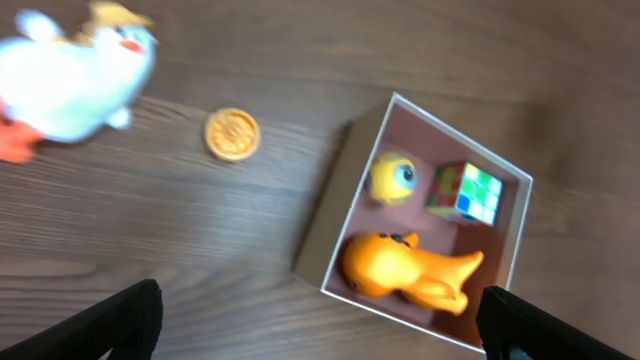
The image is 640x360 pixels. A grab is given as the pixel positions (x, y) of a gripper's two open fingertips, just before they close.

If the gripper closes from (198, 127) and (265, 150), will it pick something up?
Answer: Yes

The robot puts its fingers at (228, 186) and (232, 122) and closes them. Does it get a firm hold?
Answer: No

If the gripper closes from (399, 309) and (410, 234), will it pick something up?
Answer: Yes

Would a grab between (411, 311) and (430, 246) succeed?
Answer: Yes

